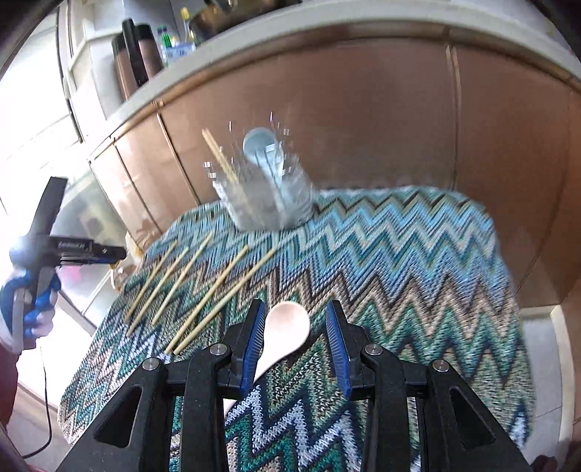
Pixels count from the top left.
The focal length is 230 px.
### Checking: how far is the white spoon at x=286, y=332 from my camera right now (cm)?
The distance between the lens and the white spoon at x=286, y=332 is 19.9 cm.

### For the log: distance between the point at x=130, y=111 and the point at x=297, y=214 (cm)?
Measured point to point, the point at x=130, y=111 and the point at x=297, y=214 are 50.8 cm apart.

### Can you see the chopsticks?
yes

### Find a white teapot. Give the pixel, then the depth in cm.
I don't see the white teapot anywhere in the frame.

